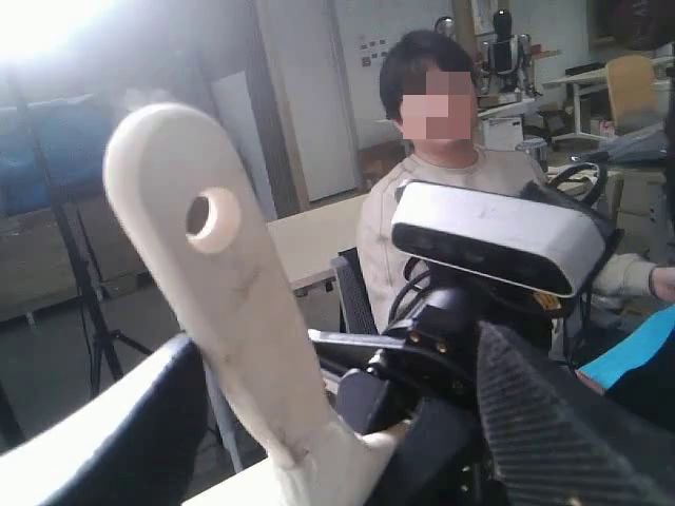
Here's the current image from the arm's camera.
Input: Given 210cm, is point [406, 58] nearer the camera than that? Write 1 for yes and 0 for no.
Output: 1
